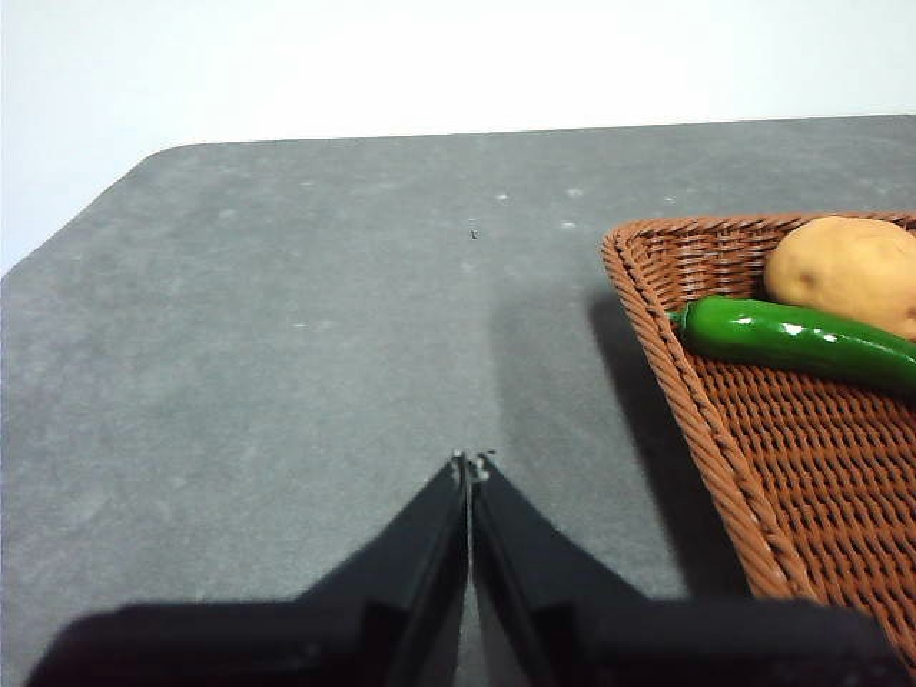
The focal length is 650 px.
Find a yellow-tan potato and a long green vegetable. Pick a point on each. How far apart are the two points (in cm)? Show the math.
Yellow-tan potato: pixel (840, 265), depth ≈ 32.1 cm
Long green vegetable: pixel (739, 329), depth ≈ 32.5 cm
Difference across the image ≈ 5.7 cm
Depth difference = 32.5 - 32.1 = 0.4 cm
Straight-line distance = sqrt(difference across the image^2 + depth difference^2) = sqrt(5.7^2 + 0.4^2) = 5.7 cm
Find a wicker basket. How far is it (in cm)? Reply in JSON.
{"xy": [806, 458], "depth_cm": 28.1}
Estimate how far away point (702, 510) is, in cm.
27.4
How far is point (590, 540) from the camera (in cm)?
26.4
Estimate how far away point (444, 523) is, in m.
0.098
